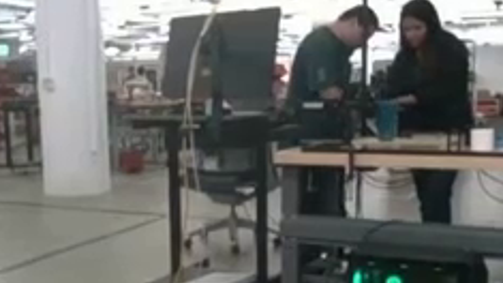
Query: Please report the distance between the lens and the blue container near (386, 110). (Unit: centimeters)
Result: about 276.8 cm
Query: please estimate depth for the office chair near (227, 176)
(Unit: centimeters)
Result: about 304.2 cm
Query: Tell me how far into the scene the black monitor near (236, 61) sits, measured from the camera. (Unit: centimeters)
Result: about 279.7 cm
